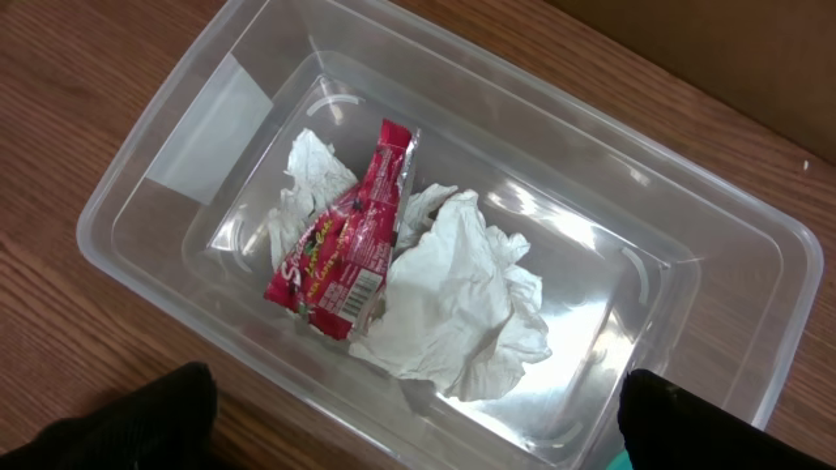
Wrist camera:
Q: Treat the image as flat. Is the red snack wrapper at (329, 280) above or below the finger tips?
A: Above
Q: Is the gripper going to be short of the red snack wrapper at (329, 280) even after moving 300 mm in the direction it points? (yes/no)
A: No
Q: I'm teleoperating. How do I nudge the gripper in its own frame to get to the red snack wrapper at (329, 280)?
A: Left by 55 mm, down by 69 mm and forward by 154 mm
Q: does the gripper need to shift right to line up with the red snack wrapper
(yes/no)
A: No
